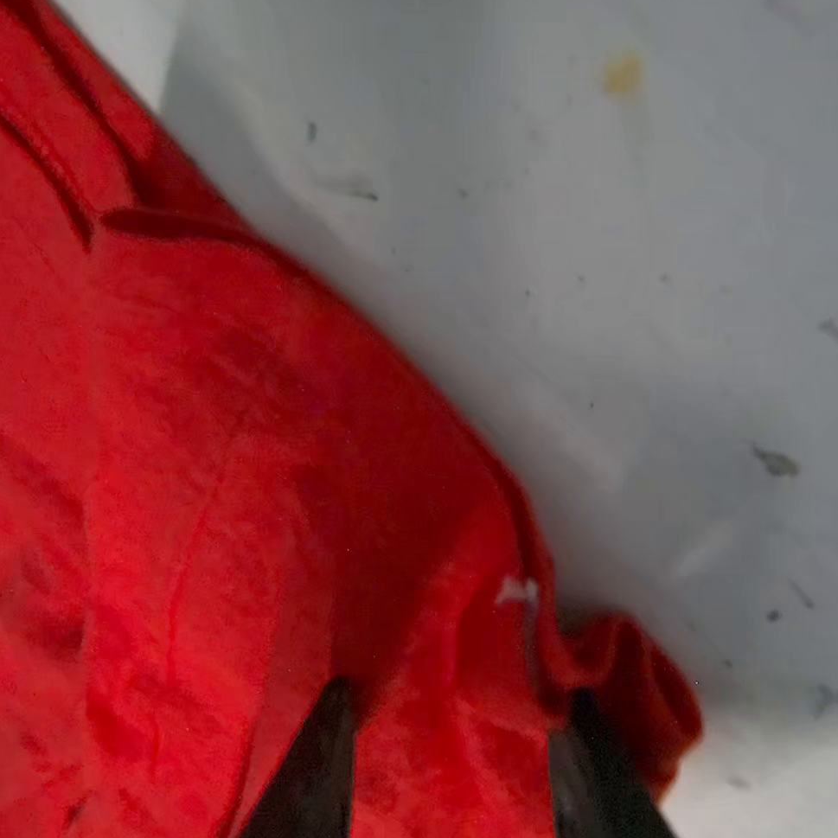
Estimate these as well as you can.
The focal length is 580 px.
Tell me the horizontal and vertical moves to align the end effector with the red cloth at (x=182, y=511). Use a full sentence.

To face the red cloth at (x=182, y=511) head-on, the hand should translate 47 millimetres left and 18 millimetres up.

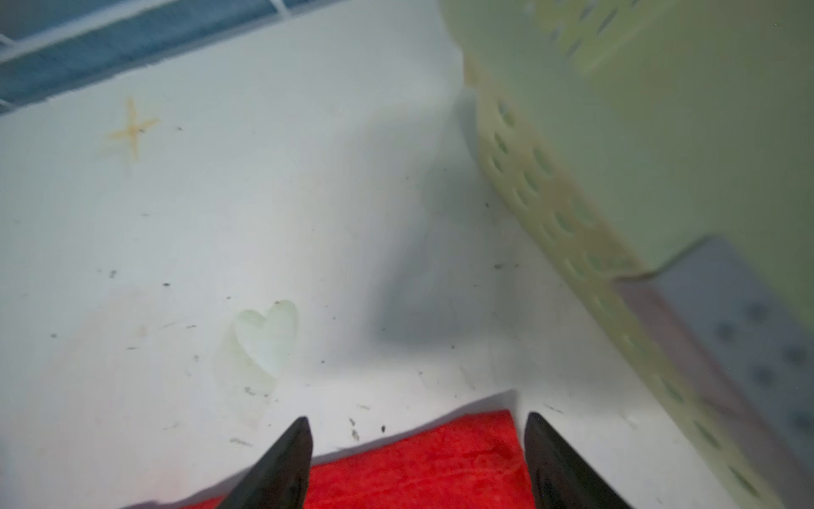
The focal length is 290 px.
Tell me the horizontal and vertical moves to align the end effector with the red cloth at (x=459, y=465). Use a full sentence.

To face the red cloth at (x=459, y=465) head-on, the hand should translate 20 millimetres right and 35 millimetres down.

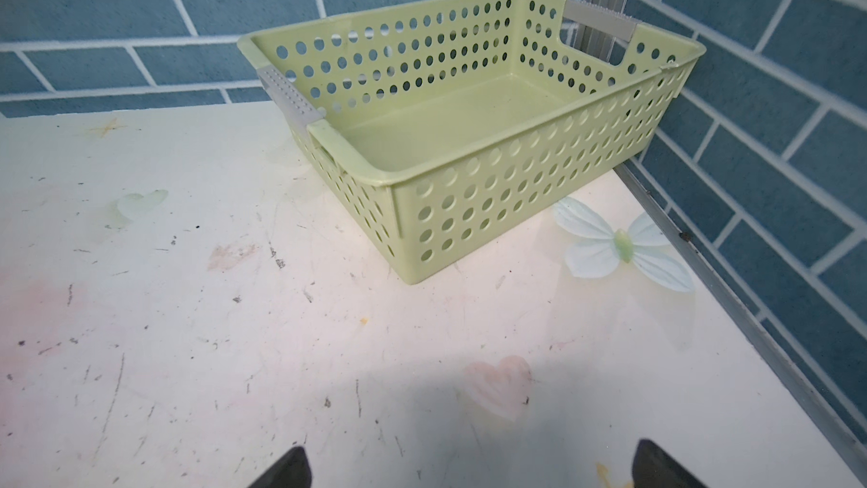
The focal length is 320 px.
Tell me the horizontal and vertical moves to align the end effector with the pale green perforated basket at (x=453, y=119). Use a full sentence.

To face the pale green perforated basket at (x=453, y=119) head-on, the hand should translate 11 millimetres left and 68 millimetres up.

